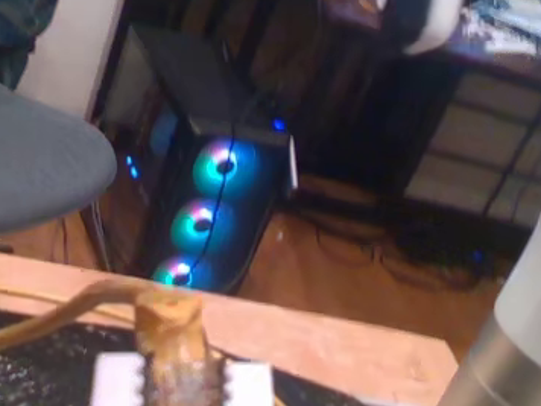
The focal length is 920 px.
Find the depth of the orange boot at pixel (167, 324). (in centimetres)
13.5 cm

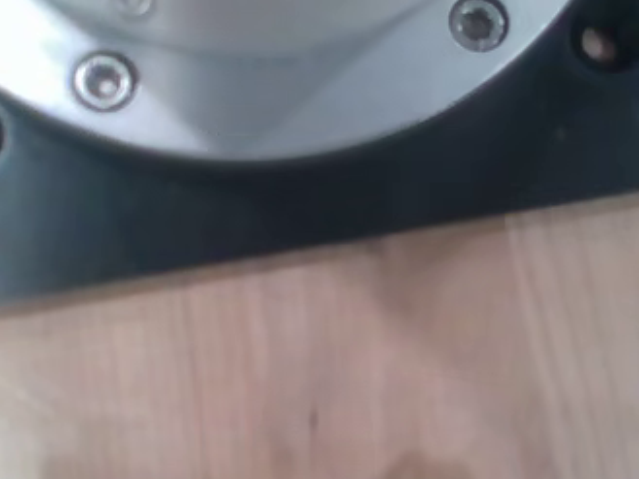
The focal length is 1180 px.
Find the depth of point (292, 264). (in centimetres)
18.1 cm

